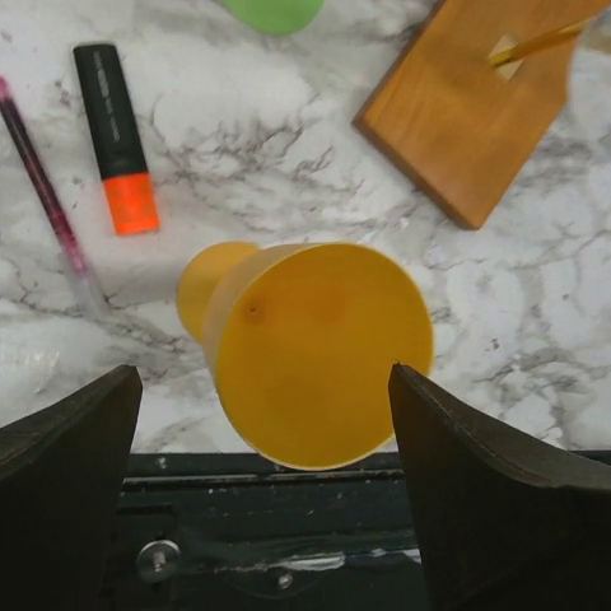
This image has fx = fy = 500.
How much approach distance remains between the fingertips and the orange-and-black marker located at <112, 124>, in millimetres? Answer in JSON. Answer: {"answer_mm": 178}
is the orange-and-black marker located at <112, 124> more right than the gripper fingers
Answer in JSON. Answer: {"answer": false}
